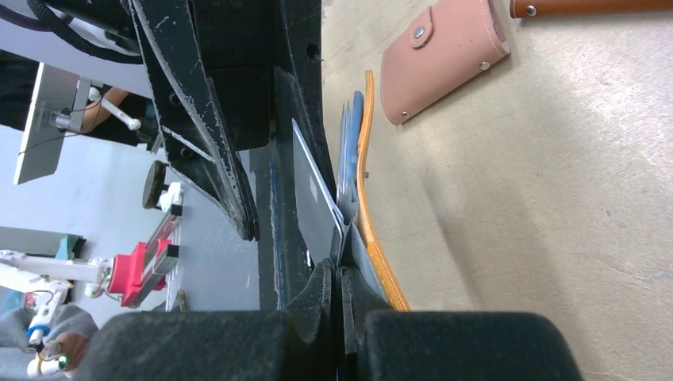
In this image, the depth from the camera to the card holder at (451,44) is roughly 10in.
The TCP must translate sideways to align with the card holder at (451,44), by 3in right.
